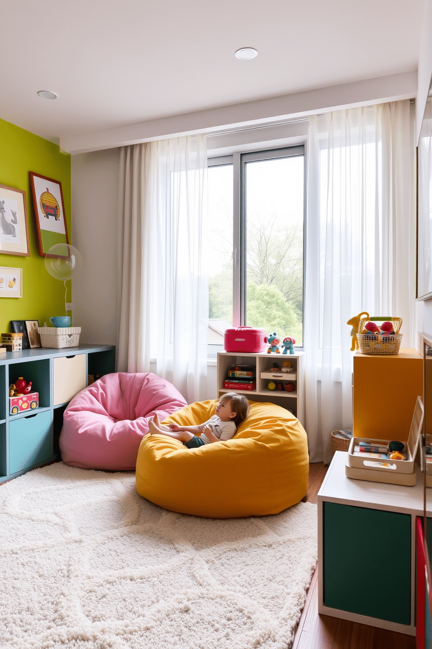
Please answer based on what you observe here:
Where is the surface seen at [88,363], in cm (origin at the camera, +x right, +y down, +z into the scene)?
(-117, 36, 394)

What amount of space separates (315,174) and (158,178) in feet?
4.35

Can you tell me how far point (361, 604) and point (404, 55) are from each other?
9.24 feet

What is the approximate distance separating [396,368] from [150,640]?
1457 mm

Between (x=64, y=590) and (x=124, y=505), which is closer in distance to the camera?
(x=64, y=590)

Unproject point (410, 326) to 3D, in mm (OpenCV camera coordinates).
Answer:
(1287, 16, 2826)

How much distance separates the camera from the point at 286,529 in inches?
82.2

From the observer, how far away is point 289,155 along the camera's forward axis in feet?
11.3

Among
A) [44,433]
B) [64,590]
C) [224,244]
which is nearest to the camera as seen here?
[64,590]

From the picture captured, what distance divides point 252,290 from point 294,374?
871 mm

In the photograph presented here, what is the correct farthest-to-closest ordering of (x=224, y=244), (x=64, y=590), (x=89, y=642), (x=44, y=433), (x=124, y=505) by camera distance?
(x=224, y=244) > (x=44, y=433) > (x=124, y=505) > (x=64, y=590) > (x=89, y=642)

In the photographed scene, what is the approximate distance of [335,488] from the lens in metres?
1.59

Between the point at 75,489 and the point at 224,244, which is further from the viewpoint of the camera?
the point at 224,244

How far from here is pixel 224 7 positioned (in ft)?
6.90

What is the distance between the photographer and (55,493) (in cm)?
253

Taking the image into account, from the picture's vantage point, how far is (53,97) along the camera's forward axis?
119 inches

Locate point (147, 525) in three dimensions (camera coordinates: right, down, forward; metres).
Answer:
(-0.34, 0.99, 2.12)

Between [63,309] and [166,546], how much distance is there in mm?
2692

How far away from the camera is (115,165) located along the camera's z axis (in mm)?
3902

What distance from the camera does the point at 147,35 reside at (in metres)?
2.33

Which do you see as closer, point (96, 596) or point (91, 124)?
point (96, 596)

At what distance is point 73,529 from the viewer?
2.10 m

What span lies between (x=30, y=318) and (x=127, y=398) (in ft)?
3.63
